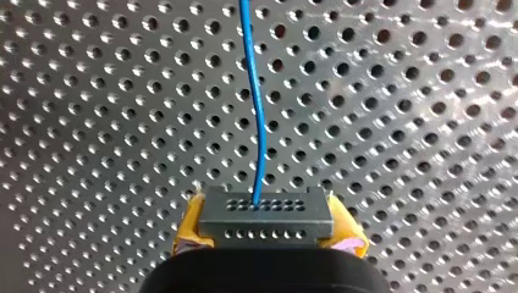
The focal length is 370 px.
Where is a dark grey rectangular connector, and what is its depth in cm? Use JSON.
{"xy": [290, 221], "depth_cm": 11.0}
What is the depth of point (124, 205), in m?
0.288
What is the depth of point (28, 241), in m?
0.318
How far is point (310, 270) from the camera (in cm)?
7.9
